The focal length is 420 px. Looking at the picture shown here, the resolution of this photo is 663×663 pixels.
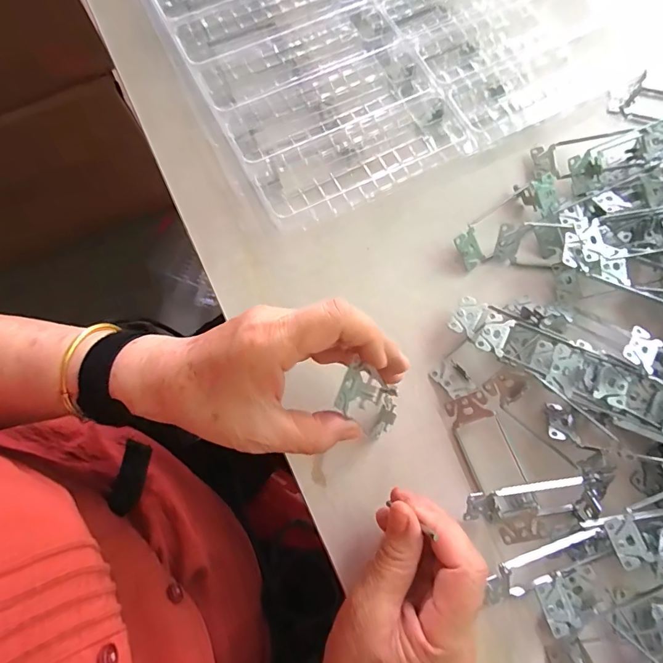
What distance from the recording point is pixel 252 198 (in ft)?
1.15

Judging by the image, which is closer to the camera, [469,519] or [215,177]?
[469,519]

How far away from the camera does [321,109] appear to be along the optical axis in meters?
0.36

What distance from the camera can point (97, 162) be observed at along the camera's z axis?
3.157ft

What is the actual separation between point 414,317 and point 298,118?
0.19 metres

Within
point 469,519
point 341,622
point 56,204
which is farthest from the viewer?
point 56,204

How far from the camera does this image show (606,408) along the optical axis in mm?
295

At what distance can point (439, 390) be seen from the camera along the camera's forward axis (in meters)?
0.33

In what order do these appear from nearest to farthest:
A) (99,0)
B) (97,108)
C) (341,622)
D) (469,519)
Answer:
1. (341,622)
2. (469,519)
3. (99,0)
4. (97,108)

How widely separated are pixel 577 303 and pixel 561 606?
0.728ft

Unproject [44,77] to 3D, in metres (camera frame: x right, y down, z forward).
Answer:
(-0.582, -0.513, 0.854)

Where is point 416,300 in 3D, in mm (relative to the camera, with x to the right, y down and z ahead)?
(71, -26, 353)

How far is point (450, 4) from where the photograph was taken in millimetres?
395

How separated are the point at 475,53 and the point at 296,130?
179mm

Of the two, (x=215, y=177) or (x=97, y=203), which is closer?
(x=215, y=177)

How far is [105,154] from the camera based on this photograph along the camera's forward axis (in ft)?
3.12

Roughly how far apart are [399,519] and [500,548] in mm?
108

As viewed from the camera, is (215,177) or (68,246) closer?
(215,177)

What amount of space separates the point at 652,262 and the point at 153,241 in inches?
45.29

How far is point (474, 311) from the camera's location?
33.5 centimetres

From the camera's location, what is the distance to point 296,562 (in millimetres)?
411

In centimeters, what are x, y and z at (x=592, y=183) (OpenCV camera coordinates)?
(22.7, -12.9, 36.8)

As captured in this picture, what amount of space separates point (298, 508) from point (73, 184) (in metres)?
0.92
